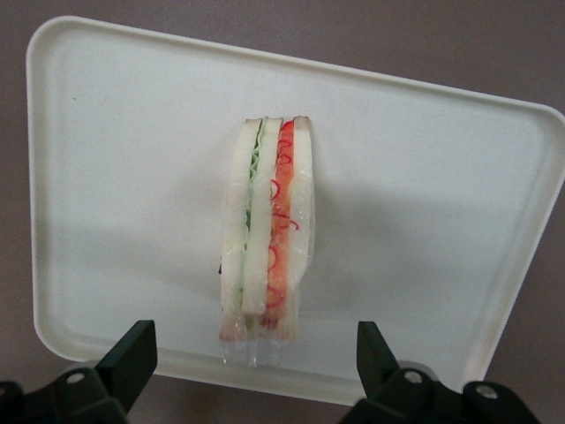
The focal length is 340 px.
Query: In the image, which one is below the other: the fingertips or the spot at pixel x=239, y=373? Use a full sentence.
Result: The spot at pixel x=239, y=373 appears below the fingertips in the image.
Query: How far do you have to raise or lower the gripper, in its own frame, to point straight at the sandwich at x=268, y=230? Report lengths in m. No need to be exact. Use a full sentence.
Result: For the arm to point straight at the sandwich at x=268, y=230, its up/down shift in the tool frame is 0.04 meters up.
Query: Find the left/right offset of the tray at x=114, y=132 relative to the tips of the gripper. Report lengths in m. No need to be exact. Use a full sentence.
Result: The lateral shift required before the jaws line up with the tray at x=114, y=132 is 0.11 meters left.
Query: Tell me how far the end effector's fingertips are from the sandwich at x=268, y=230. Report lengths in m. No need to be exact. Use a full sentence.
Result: Right now, the sandwich at x=268, y=230 is 0.05 meters from the gripper tips.
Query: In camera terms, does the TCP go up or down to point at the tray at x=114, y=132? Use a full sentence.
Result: To aim directly at the tray at x=114, y=132, the end effector must shift, in its own camera frame, up.
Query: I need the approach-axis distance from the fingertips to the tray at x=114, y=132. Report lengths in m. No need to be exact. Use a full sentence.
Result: Projected onto the approach axis, the distance from the fingertips to the tray at x=114, y=132 comes to 0.10 meters.
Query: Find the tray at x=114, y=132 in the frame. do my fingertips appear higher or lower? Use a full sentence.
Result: The fingertips are lower in the frame.
